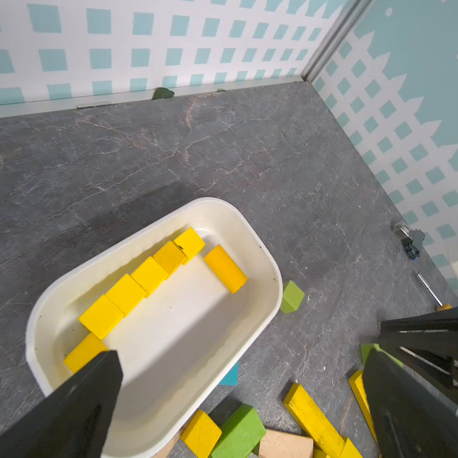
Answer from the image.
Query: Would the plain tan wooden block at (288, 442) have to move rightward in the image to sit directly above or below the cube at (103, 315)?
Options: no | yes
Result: no
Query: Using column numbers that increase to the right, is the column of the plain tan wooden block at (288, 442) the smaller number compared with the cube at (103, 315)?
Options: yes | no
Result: no
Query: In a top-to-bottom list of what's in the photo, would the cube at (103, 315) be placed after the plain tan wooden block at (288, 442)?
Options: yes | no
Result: no
